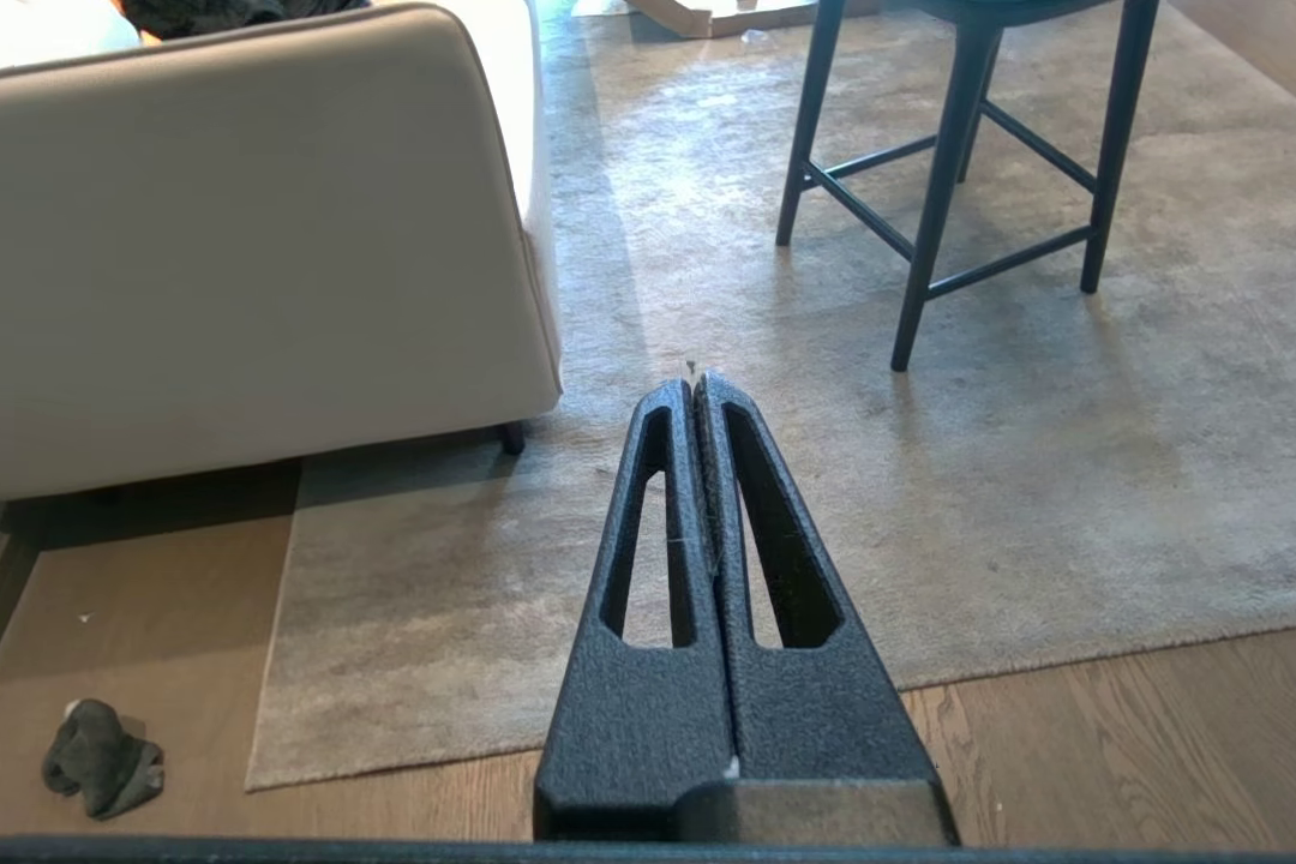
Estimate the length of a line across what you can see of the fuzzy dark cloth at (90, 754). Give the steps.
Physical span: about 13.6 cm
Edges: (57, 732), (152, 797)
Span in the image = sqrt((152 - 57)^2 + (797 - 732)^2) = 115 px
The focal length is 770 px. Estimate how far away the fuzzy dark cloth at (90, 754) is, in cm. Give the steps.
Depth = focal length * physical span / span in the image = 770 * 13.6 / 115 = 91.1 cm
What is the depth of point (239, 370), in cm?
91.0
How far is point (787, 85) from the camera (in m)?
1.785
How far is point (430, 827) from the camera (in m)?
0.836
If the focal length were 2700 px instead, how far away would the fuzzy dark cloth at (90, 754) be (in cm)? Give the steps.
Depth = focal length * physical span / span in the image = 2700 * 13.6 / 115 = 319.3 cm
